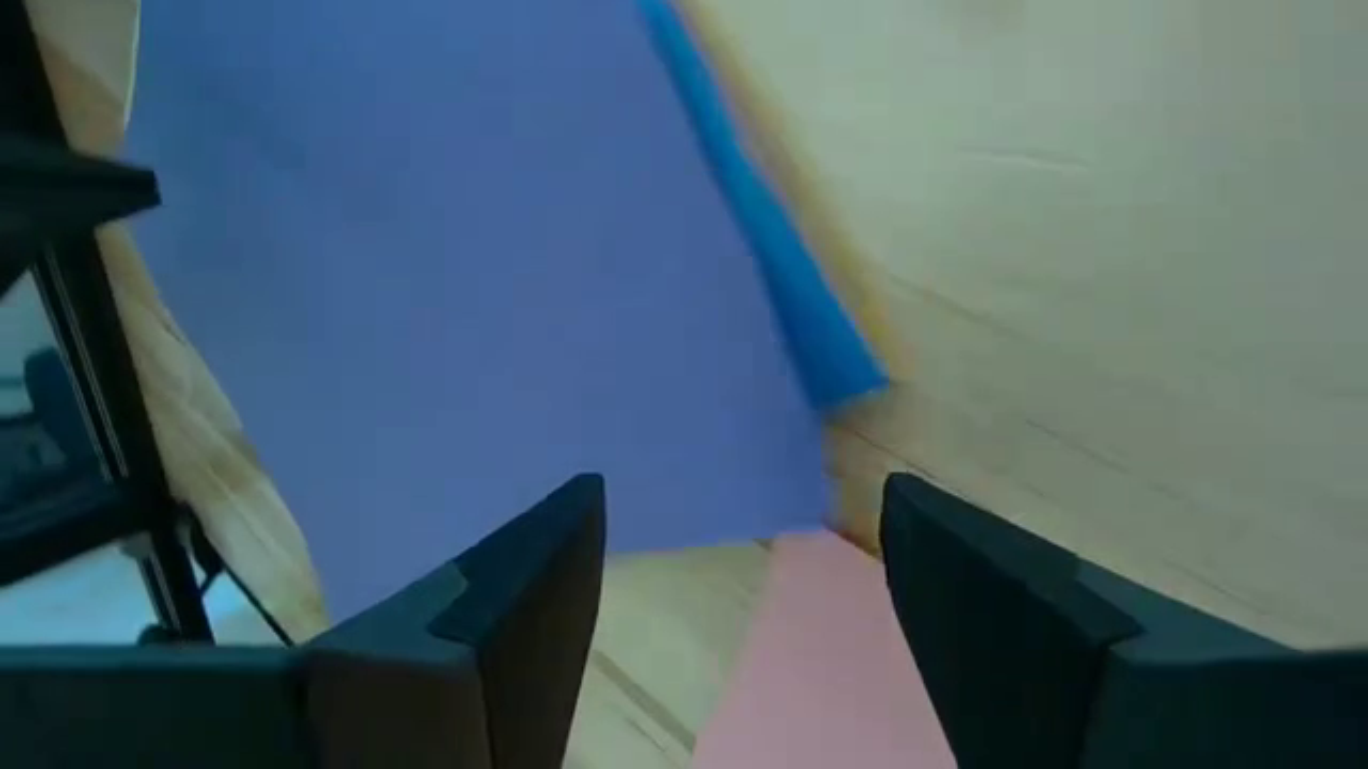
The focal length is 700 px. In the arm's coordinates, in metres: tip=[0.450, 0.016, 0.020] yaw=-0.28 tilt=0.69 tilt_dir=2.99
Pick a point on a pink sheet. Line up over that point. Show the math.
Pink sheet: at (824, 708)
Going straight down, the gripper lands at: (833, 443)
Gap right in the picture: about 0.004 m
Gap up in the picture: about -0.065 m
Picture right, in the arm's axes = (cos(yaw), sin(yaw)) = (cos(-0.28), sin(-0.28)) = (0.961, -0.276)
Picture up, in the arm's axes = (-sin(yaw), cos(yaw)) = (0.276, 0.961)
Move = gap right * picture right + gap up * picture up = 0.004 * (0.961, -0.276) + (-0.065) * (0.276, 0.961) = (-0.014, -0.064) m
Goal = tip + move = (0.450, 0.016) + (-0.014, -0.064) = (0.436, -0.048) m
Length of the move = sqrt((-0.014)^2 + (-0.064)^2) = 0.066 m
Lined up already (within 0.02 m)? 0.066 >= 0.02, so no
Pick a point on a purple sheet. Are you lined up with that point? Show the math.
Purple sheet: at (449, 257)
Going straight down, the gripper lands at: (833, 443)
Gap right in the picture: about -0.112 m
Gap up in the picture: about 0.017 m
Picture right, in the arm's axes = (cos(yaw), sin(yaw)) = (cos(-0.28), sin(-0.28)) = (0.961, -0.276)
Picture up, in the arm's axes = (-sin(yaw), cos(yaw)) = (0.276, 0.961)
Move = gap right * picture right + gap up * picture up = -0.112 * (0.961, -0.276) + 0.017 * (0.276, 0.961) = (-0.103, 0.047) m
Goal = tip + move = (0.450, 0.016) + (-0.103, 0.047) = (0.347, 0.063) m
Length of the move = sqrt((-0.103)^2 + 0.047^2) = 0.113 m
Lined up (within 0.02 m)? 0.113 >= 0.02, so no
